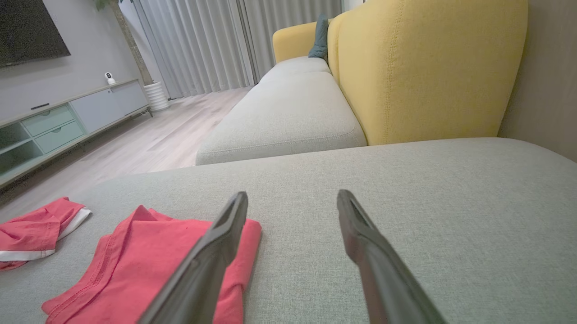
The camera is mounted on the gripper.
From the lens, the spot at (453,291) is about 20 cm away.
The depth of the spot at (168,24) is 326 cm.
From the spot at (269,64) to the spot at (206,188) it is 356 cm.
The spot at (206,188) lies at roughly 42 cm from the camera.
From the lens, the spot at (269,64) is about 347 cm away.
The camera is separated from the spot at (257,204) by 35 cm.
